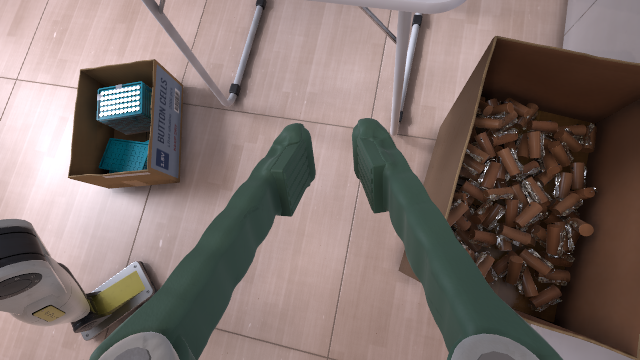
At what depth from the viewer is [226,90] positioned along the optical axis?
1.023 meters

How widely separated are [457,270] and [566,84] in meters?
0.651

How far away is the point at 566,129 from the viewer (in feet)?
2.070

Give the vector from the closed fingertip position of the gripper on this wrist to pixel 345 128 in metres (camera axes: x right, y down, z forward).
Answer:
(0.065, -0.130, 0.771)

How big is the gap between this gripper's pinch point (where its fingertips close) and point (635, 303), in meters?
0.513

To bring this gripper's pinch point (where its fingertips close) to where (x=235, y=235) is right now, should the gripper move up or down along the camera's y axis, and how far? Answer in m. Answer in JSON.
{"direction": "down", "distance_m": 0.034}

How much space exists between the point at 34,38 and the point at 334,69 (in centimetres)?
106.1

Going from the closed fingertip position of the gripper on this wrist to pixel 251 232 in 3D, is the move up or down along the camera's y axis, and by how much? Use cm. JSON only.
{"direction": "down", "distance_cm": 3.5}

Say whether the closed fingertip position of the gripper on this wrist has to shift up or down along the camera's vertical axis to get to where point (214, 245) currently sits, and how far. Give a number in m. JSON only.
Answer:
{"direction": "down", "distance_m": 0.037}

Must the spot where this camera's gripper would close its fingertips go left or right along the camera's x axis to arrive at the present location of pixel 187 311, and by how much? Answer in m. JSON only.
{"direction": "left", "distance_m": 0.043}

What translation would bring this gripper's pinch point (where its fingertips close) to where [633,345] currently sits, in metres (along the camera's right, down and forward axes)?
(0.388, 0.224, 0.247)

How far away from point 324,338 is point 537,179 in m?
0.599

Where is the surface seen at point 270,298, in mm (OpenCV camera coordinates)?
(-129, 309, 876)

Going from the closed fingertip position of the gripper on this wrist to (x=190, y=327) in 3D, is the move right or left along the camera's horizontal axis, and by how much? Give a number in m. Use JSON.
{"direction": "left", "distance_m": 0.042}

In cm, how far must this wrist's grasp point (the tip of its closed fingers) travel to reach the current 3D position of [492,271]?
55.5

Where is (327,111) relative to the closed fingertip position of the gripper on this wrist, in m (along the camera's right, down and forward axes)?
(0.014, -0.181, 0.789)

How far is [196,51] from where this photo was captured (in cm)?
106.7

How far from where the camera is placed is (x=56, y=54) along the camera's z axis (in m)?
1.137

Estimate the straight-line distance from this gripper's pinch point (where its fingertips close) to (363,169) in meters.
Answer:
0.028

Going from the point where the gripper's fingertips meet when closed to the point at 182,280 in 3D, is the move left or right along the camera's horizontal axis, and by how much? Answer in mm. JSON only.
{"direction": "left", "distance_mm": 46}
